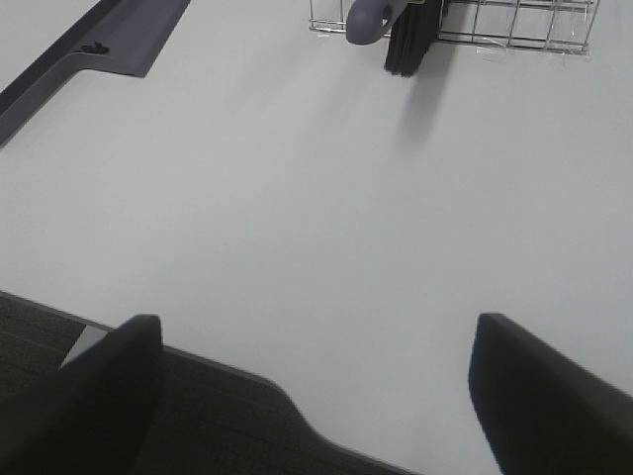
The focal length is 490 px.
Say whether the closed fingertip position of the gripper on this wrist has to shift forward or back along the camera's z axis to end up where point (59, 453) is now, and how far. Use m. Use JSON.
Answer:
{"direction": "back", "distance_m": 0.047}

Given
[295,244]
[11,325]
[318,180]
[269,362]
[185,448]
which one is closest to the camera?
[269,362]

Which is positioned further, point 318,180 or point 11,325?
point 11,325

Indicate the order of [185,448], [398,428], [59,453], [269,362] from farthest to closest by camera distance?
[185,448], [269,362], [398,428], [59,453]

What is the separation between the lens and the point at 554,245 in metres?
0.382

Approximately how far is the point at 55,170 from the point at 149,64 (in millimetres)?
167

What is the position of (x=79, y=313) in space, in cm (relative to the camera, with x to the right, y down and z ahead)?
(-18.5, 7.2, 39.0)

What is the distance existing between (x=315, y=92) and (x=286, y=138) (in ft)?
0.229

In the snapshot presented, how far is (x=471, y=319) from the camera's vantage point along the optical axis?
354 millimetres

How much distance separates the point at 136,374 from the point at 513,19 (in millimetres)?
553

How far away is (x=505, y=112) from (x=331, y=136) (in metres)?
0.166

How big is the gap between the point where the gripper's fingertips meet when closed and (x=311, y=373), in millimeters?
234

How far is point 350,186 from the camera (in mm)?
436

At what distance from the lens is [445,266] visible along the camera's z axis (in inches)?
14.96

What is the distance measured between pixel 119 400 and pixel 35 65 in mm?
610

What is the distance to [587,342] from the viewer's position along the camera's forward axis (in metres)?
0.336

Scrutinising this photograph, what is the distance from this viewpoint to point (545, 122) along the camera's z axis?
459 mm

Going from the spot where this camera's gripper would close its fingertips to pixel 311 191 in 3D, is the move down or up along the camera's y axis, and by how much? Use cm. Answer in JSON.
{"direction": "up", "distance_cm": 5.7}

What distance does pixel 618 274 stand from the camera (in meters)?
0.363

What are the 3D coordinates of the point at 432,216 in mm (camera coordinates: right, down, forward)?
(96, -4, 409)

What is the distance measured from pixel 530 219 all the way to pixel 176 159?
12.65 inches

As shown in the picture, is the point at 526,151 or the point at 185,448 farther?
the point at 185,448

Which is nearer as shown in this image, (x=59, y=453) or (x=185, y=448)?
(x=59, y=453)

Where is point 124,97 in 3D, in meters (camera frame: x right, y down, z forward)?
(-0.209, -0.134, 0.541)

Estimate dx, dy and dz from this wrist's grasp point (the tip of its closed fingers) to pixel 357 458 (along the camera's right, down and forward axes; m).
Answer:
(0.026, 0.119, 0.194)

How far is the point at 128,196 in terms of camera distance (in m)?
0.456

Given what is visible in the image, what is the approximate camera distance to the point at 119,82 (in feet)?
1.827
